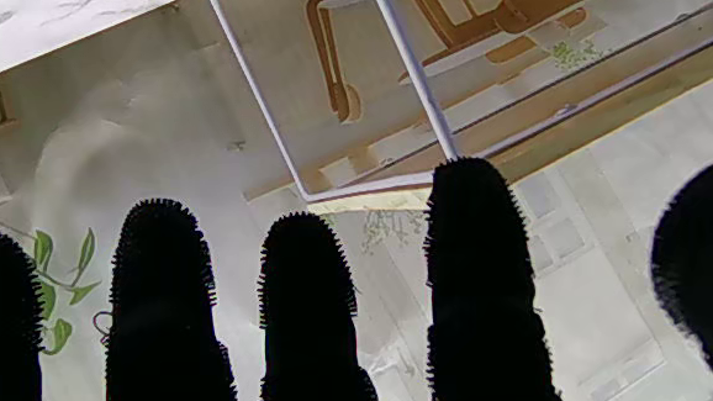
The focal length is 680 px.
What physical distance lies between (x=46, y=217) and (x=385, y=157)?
1.175 feet

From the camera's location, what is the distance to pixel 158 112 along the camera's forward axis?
0.705 meters

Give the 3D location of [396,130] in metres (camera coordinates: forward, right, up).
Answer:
(0.773, 0.045, 0.082)

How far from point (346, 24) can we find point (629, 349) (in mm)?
484

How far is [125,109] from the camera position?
0.695 metres

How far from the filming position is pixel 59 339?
64.9 centimetres

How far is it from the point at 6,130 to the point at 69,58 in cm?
9.6

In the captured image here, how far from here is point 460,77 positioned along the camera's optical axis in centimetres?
80.7

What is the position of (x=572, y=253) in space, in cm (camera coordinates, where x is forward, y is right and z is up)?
(75.4, 23.8, -5.7)

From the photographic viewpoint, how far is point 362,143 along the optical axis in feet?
2.492

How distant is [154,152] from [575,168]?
46.5 centimetres

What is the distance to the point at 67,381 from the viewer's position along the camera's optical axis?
644 mm

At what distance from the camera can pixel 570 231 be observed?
29.83 inches

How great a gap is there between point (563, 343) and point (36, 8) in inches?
23.54

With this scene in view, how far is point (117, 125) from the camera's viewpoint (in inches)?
27.24

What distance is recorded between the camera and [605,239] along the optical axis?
0.765 metres

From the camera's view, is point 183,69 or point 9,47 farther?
point 183,69

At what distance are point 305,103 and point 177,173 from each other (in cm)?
16.3

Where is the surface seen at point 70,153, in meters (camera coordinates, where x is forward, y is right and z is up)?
(0.676, -0.290, 0.048)
